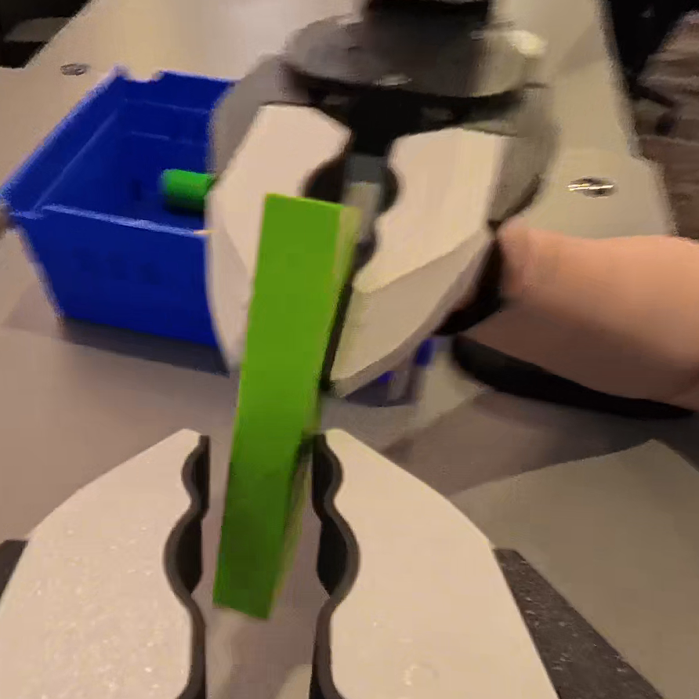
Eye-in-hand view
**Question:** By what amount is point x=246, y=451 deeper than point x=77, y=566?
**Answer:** About 4.9 cm

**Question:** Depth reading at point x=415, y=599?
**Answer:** About 8.2 cm

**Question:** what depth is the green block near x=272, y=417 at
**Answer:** About 12.8 cm

